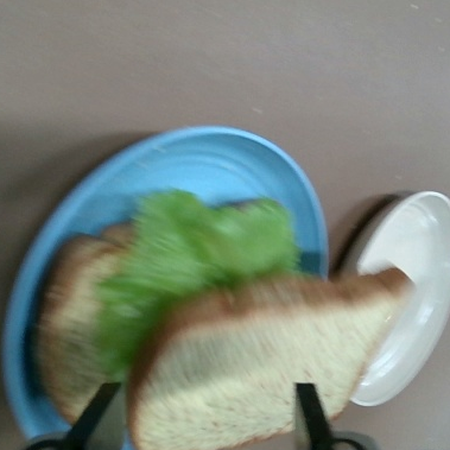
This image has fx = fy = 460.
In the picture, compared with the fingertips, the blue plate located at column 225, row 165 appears higher.
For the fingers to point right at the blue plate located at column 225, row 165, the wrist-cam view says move up.
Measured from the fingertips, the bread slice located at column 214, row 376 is 4 centimetres away.
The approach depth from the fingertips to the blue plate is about 10 centimetres.
